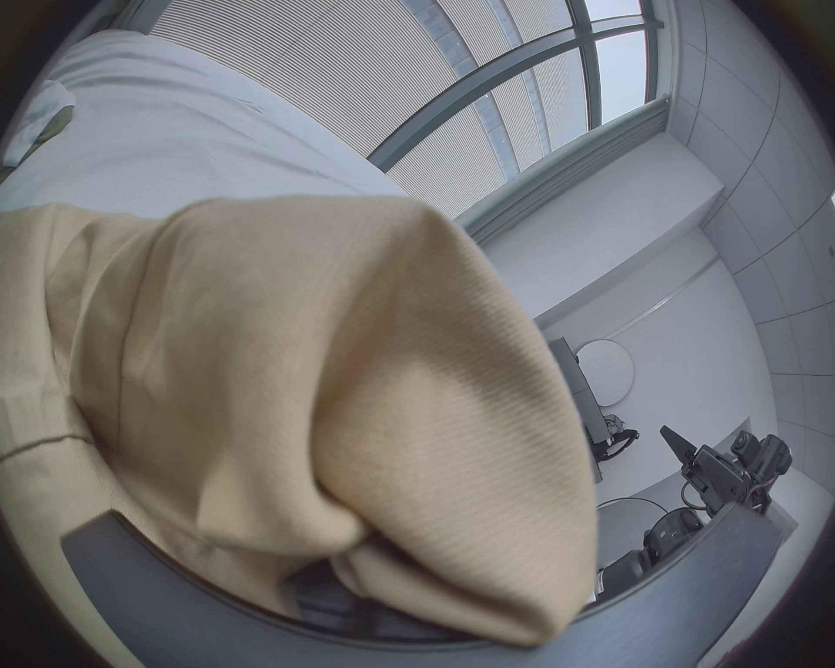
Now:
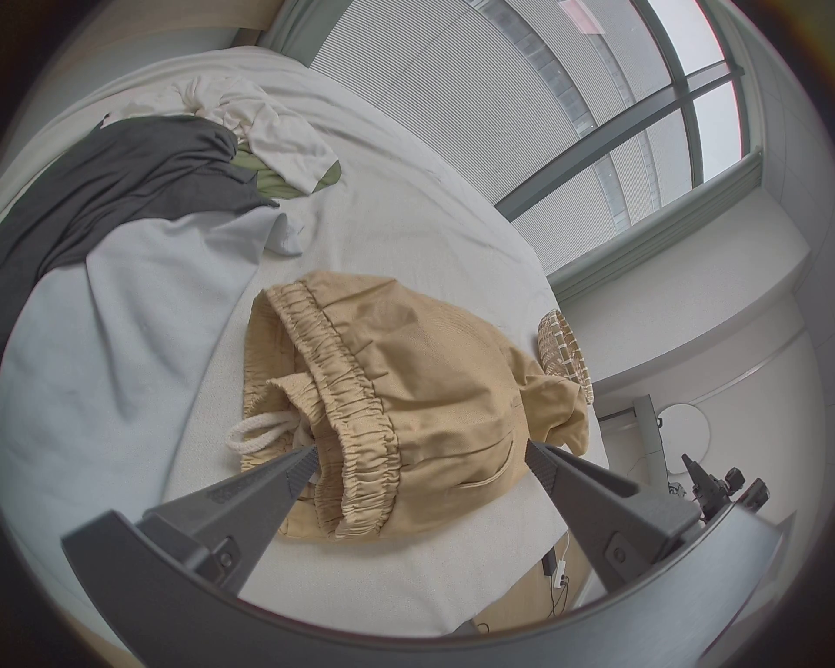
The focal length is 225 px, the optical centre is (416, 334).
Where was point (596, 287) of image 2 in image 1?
[489, 239]
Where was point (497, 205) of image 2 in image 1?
[369, 157]
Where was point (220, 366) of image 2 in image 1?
out of view
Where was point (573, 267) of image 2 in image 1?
[461, 220]
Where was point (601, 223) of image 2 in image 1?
[488, 170]
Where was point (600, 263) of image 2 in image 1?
[490, 212]
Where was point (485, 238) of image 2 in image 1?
[315, 168]
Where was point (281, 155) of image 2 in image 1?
out of view
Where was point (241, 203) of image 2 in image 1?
out of view
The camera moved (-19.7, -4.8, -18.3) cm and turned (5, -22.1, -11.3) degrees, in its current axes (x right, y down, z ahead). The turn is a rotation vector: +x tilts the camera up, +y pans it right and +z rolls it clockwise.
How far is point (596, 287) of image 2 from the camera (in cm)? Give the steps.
Match in image 1: (489, 239)
Lens distortion: too large to triangulate
Depth by eye ≈ 158.3 cm
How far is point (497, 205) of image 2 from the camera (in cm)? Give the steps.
Match in image 1: (369, 157)
Lens distortion: too large to triangulate
Depth by eye ≈ 129.2 cm
